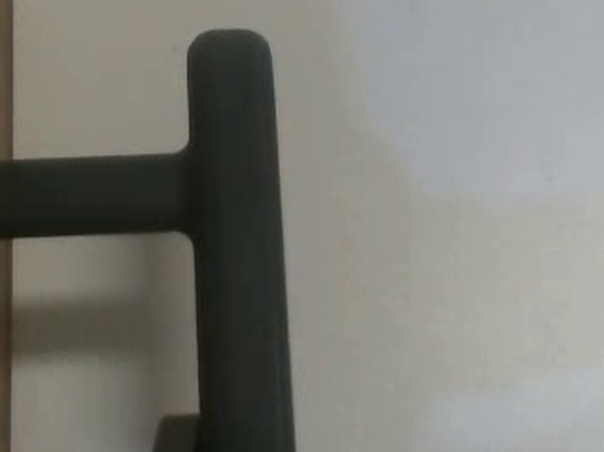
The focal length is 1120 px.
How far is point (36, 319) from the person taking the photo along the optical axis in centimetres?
24.5

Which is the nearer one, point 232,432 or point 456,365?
point 232,432

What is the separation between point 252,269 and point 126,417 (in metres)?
0.09

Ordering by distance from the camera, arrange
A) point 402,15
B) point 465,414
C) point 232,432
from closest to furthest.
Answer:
point 232,432 → point 465,414 → point 402,15

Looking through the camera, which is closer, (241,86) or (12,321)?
(241,86)

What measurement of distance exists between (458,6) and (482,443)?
4.03 inches

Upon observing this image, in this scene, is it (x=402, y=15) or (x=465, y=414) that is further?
(x=402, y=15)

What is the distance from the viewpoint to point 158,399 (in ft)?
0.79

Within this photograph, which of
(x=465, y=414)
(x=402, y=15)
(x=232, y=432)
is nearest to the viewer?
(x=232, y=432)

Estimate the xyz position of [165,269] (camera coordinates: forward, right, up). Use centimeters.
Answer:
(24.9, -3.0, -1.0)

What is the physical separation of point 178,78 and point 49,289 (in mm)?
58

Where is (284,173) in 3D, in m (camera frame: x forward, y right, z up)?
(0.256, -0.004, 0.012)

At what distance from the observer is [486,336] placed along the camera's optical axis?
0.25 metres

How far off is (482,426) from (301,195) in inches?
2.55

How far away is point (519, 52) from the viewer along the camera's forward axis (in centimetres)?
26.6

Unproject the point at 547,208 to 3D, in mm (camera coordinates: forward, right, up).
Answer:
(255, 55, 4)

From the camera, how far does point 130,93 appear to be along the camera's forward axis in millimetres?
261

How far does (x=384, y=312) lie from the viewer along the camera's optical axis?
248 mm

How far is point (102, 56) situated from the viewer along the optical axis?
10.36 inches

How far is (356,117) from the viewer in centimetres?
26.0

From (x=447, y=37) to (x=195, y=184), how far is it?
11.4 cm

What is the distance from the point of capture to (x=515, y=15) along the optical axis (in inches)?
10.55

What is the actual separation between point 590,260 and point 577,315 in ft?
0.04
